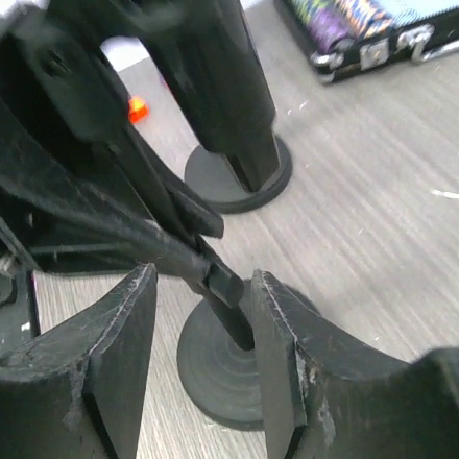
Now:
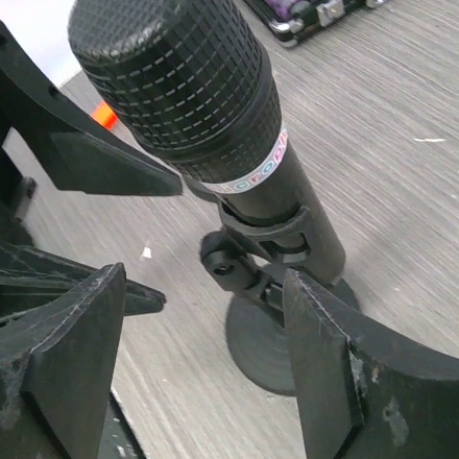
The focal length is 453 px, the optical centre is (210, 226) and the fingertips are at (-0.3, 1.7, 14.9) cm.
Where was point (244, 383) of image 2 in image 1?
[183, 400]
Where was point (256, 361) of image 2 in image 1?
[200, 378]
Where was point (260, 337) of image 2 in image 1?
[212, 352]
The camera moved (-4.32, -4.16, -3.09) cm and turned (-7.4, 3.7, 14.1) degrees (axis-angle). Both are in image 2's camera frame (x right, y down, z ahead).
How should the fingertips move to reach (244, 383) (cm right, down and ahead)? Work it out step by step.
In image 1: (183, 400)
Lens distortion: small
With the camera's turn undone = (183, 400) rotated by (7.4, -3.7, -14.1) degrees = (190, 341)
Parallax in x = 190 - 244 = -54 px
Pixels from centre = 190 - 210 = -20 px
Depth = (focal length * move right - pixels from centre * move ahead) / parallax = (453 * (-4.32) - (-20) * (-3.09)) / (-54) = (-1956.96 - 61.8) / (-54) = -2018.76 / (-54) = 37.4 cm
Right of the camera = (x - centre x) * depth / focal length = (244 - 210) * 37.4 / 453 = 2.8 cm
Down from the camera = (y - centre y) * depth / focal length = (383 - 226) * 37.4 / 453 = 13.0 cm
From the fingertips = (right, down, depth) - fingertips = (2.8, 13.0, 37.4) - (-0.3, 1.7, 14.9) = (3.1, 11.3, 22.5) cm
Between the fingers? no
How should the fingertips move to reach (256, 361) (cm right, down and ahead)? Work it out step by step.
In image 1: (200, 378)
Lens distortion: small
With the camera's turn undone = (200, 378) rotated by (7.4, -3.7, -14.1) degrees = (201, 317)
Parallax in x = 201 - 256 = -55 px
Pixels from centre = 201 - 210 = -9 px
Depth = (focal length * move right - pixels from centre * move ahead) / parallax = (453 * (-4.32) - (-9) * (-3.09)) / (-55) = (-1956.96 - 27.81) / (-55) = -1984.77 / (-55) = 36.1 cm
Right of the camera = (x - centre x) * depth / focal length = (256 - 210) * 36.1 / 453 = 3.7 cm
Down from the camera = (y - centre y) * depth / focal length = (361 - 226) * 36.1 / 453 = 10.8 cm
From the fingertips = (right, down, depth) - fingertips = (3.7, 10.8, 36.1) - (-0.3, 1.7, 14.9) = (4.0, 9.1, 21.2) cm
Between the fingers? no
